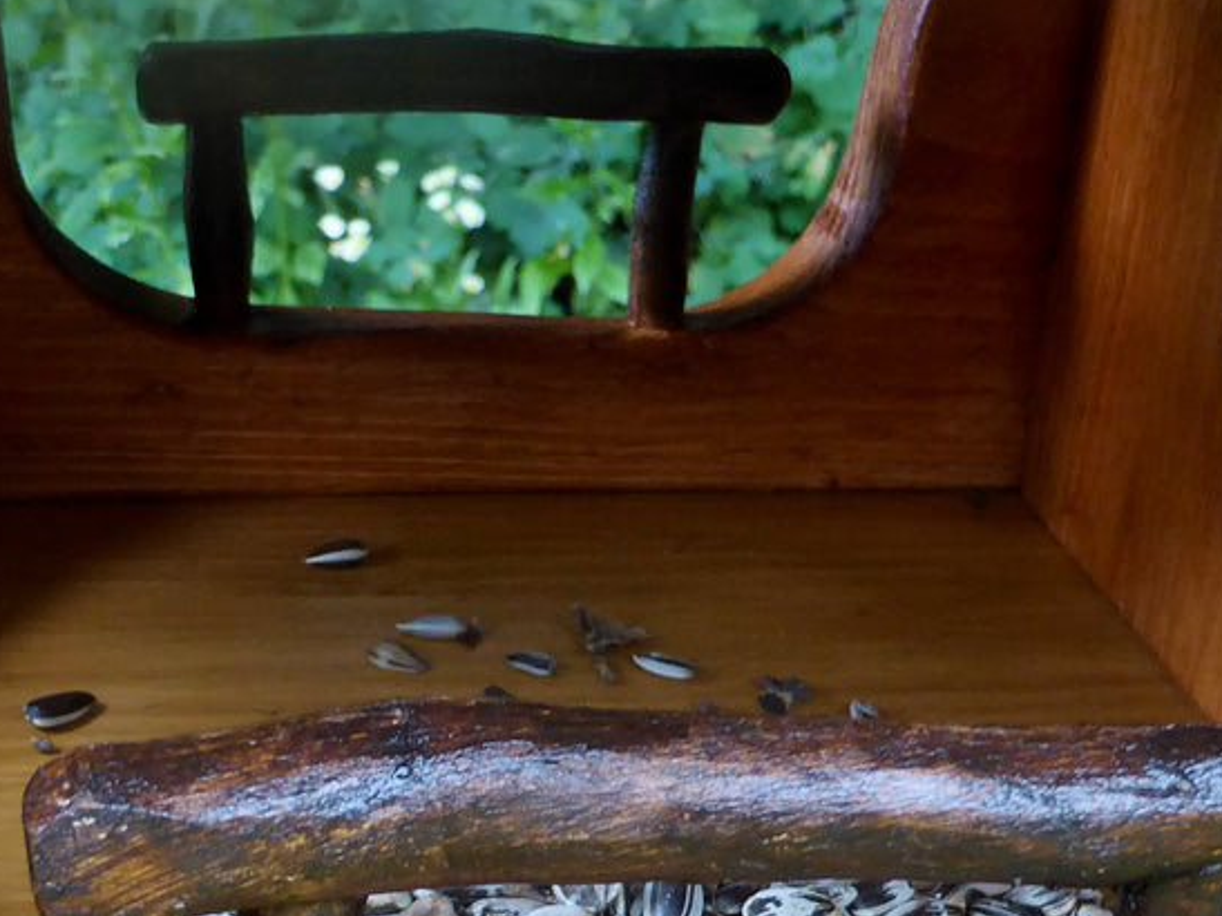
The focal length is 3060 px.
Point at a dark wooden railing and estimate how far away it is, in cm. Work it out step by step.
Pixel: (450, 83)
Opposite edges: (146, 115), (778, 110)
Apparent size = sqrt((778 - 146)**2 + (115 - 110)**2) = 632 px
Physical size ~ 14.9 cm
Depth = focal length * physical size / apparent size = 3060 * 14.9 / 632 = 72.1 cm
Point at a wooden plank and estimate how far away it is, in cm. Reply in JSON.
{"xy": [401, 394], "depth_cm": 74.6}
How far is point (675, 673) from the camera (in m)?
0.67
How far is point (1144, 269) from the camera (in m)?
0.71
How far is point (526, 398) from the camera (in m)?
0.75
